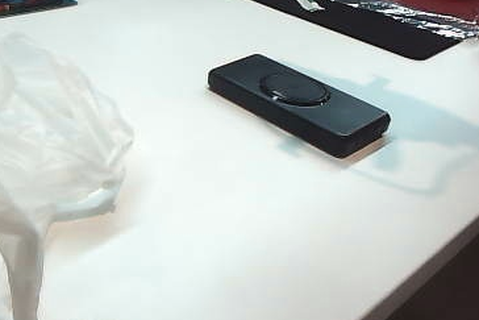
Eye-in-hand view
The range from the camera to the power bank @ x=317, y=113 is 46.1 centimetres.
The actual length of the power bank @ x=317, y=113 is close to 14.2 centimetres.
